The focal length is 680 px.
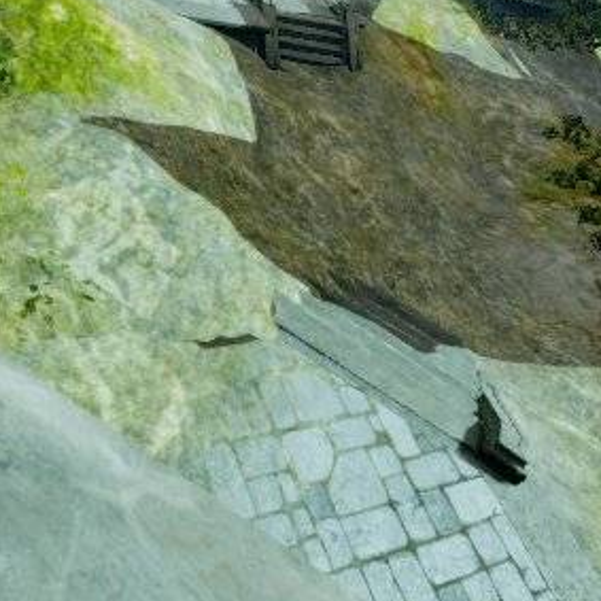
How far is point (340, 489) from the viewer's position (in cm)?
957

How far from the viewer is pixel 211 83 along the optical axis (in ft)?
46.6

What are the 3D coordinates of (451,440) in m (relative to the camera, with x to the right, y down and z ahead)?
(2.10, 1.90, 11.06)

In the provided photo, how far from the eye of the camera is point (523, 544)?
10.6m

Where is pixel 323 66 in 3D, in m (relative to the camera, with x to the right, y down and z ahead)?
(0.66, -6.64, 18.60)

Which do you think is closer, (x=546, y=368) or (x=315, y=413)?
(x=315, y=413)

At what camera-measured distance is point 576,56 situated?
1192 inches

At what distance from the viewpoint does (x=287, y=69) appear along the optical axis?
57.5 ft

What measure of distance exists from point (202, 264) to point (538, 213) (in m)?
12.4

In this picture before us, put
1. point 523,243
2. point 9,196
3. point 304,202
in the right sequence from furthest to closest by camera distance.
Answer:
point 523,243
point 304,202
point 9,196

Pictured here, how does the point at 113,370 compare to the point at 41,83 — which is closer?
the point at 113,370

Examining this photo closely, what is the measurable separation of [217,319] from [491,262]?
9.24 metres

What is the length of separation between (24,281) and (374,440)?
209 inches

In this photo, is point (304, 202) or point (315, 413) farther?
point (304, 202)

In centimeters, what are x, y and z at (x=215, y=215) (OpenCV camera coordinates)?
(-141, -143, 1097)

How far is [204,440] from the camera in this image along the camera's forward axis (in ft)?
29.3

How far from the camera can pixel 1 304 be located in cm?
822

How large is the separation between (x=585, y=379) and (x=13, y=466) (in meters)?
15.4

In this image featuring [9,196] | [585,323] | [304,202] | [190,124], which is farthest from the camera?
[585,323]

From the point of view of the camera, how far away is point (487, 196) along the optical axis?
773 inches

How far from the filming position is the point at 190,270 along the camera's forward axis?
10.1 metres

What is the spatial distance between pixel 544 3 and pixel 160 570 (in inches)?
1344

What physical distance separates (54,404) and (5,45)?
1110cm
